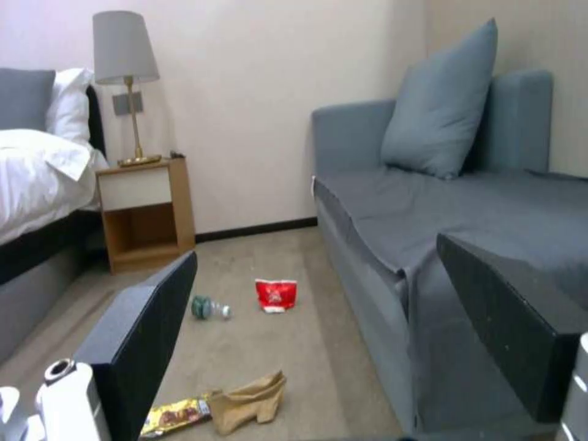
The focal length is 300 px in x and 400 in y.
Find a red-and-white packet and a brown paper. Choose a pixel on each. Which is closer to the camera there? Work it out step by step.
Red-and-white packet: pixel (276, 294), depth ~ 115.4 cm
Brown paper: pixel (258, 400), depth ~ 72.1 cm
Depths: 72.1 < 115.4
Closer to the camera: brown paper
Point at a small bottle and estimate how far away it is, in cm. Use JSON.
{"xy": [205, 308], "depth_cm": 113.7}
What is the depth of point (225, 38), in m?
1.834
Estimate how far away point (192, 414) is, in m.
0.734
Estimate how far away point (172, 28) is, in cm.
180.3
